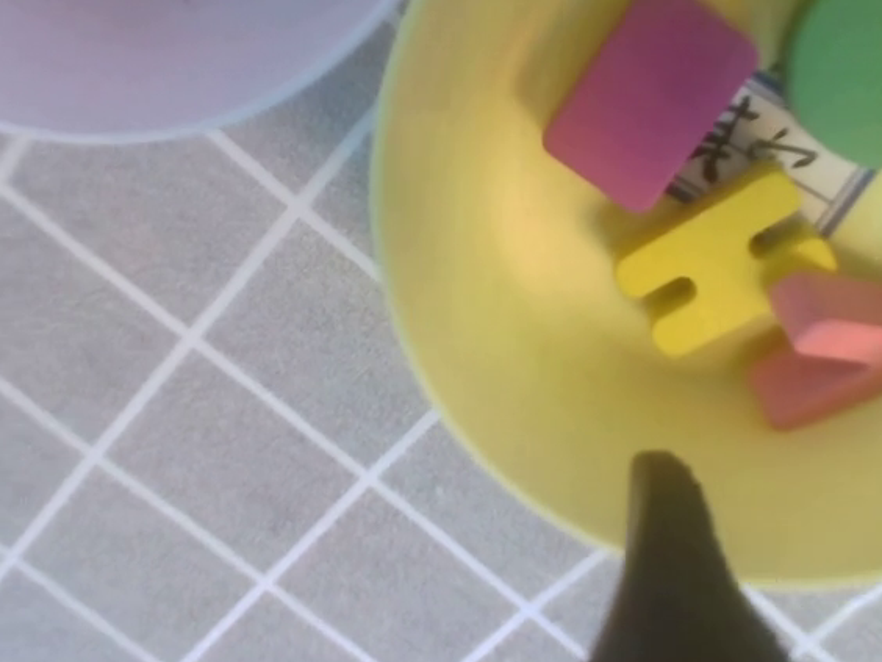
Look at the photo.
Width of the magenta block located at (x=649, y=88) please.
2.3 cm
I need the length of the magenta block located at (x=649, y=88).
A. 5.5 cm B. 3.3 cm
B.
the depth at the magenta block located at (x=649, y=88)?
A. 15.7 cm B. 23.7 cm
A.
